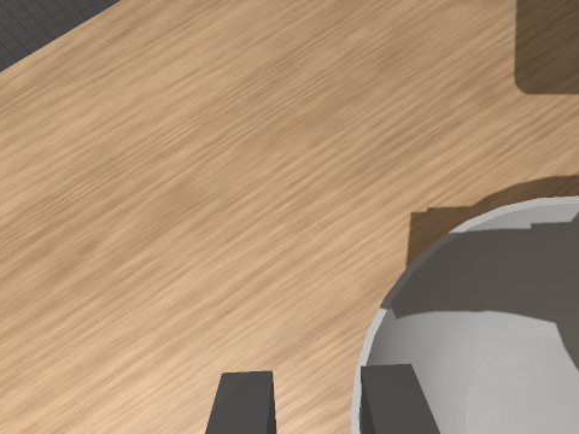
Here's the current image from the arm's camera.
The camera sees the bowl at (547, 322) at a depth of 0.25 metres.
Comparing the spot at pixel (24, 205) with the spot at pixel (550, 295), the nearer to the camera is the spot at pixel (550, 295).
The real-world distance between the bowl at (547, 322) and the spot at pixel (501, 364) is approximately 0.03 metres.
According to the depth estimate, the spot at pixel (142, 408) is 0.26 metres from the camera.
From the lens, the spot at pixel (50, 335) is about 0.28 metres away.
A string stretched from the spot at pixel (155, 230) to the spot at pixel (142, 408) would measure 0.09 metres.
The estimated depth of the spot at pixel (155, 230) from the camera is 0.29 metres.
